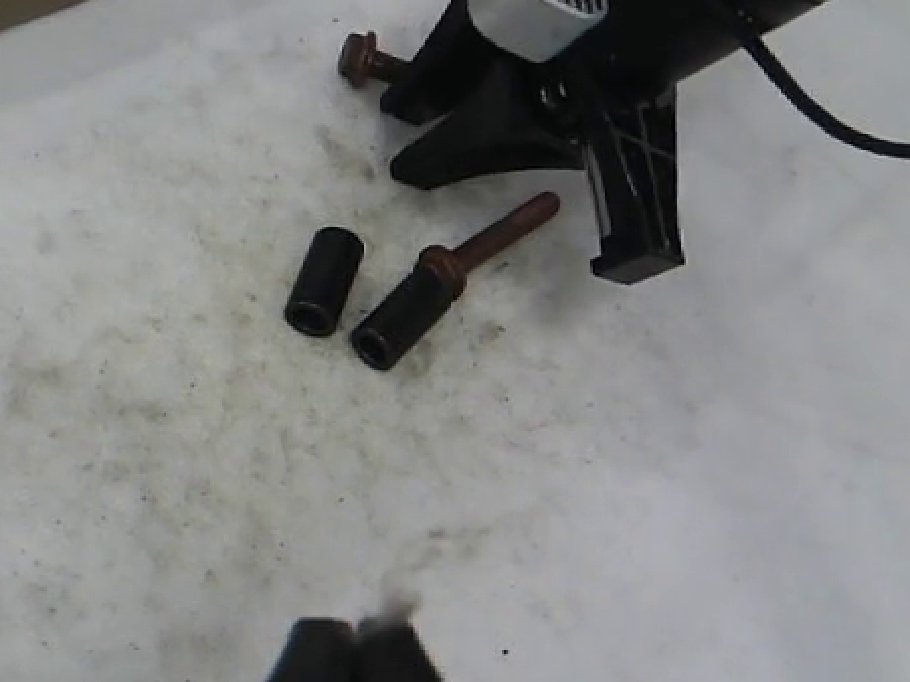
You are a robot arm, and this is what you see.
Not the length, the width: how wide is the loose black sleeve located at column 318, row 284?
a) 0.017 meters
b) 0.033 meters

a

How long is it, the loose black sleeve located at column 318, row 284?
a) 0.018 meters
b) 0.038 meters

b

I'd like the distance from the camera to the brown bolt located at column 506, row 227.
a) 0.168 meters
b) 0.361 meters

b

